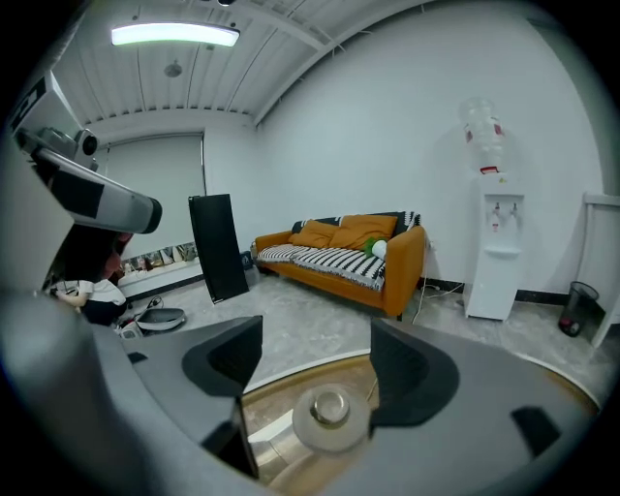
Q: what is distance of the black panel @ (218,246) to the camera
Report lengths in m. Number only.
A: 1.35
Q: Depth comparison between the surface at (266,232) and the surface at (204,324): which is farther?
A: surface at (266,232)
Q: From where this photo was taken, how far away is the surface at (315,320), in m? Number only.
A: 1.00
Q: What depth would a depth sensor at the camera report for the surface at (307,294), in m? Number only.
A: 1.39
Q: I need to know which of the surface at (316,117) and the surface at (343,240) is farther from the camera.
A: surface at (316,117)
